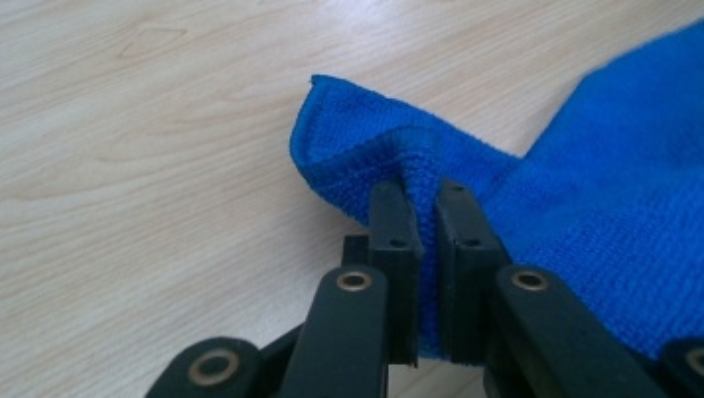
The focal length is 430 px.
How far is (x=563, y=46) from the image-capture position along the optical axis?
19.2 cm

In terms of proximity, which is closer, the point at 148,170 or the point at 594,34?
the point at 148,170

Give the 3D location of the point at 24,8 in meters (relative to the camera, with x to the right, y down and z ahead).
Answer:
(-0.160, -0.093, 0.214)

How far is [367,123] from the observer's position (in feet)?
0.472

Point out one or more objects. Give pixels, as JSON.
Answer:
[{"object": "cloth", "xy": [645, 199]}]

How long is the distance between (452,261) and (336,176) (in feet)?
0.168

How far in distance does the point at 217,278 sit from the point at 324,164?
0.056m

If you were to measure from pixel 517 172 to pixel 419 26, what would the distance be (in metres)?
0.094

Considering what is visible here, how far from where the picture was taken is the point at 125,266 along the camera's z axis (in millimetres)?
147

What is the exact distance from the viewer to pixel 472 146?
0.153m

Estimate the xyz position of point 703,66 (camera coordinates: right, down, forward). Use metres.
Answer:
(0.151, -0.057, 0.173)

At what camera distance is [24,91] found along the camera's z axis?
187 mm

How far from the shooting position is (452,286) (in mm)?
78

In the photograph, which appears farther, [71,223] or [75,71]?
[75,71]

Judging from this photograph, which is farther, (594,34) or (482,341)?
(594,34)

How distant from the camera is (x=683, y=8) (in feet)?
0.668

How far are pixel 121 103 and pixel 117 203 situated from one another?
49mm

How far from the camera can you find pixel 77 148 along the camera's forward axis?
17.2 centimetres
